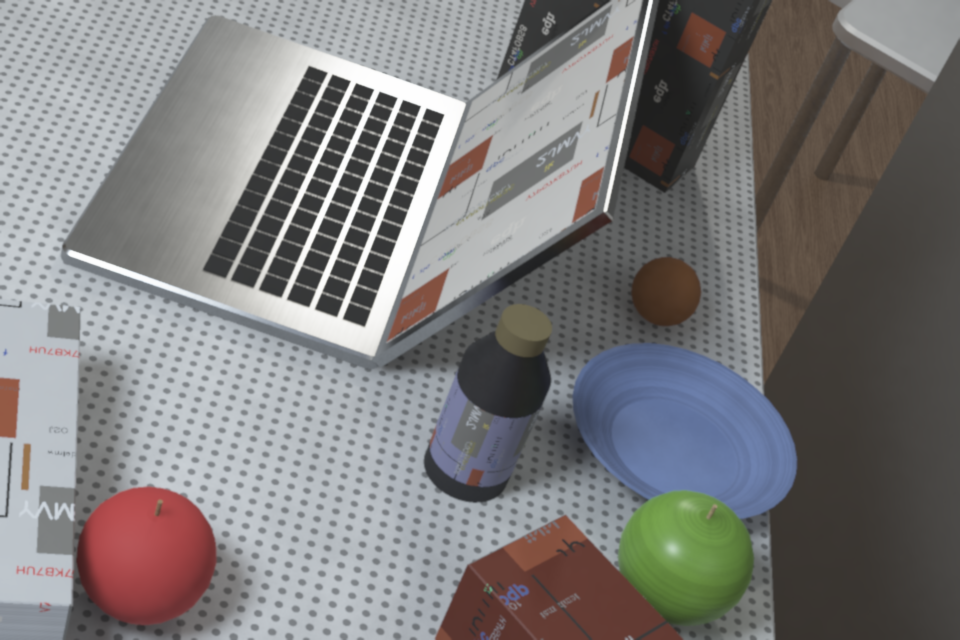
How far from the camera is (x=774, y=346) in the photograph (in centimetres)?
249.8

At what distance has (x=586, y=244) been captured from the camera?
123.6 centimetres

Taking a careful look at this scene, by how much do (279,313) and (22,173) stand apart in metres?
0.205

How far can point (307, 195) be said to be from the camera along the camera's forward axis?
1163 millimetres

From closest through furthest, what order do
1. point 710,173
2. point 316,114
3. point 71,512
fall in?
point 71,512, point 316,114, point 710,173

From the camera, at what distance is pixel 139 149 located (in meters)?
1.149

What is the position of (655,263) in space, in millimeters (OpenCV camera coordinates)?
(123, -39, 1169)

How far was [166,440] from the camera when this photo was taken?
979mm

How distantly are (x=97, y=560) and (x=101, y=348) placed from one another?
207 mm

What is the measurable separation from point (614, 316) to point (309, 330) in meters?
0.236

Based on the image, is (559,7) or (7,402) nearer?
(7,402)

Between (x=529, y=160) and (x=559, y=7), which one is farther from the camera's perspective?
(x=559, y=7)

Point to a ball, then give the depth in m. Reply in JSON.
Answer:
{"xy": [666, 291], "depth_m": 1.156}

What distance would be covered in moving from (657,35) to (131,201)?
41.4cm

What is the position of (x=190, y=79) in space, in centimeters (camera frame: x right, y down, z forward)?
(-21.2, -17.6, 122.4)

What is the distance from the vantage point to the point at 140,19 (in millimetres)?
1283

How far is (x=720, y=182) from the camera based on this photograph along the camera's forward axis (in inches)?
53.09

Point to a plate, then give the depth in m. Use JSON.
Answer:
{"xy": [683, 427], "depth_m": 1.112}

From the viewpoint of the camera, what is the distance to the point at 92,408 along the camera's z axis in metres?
0.981
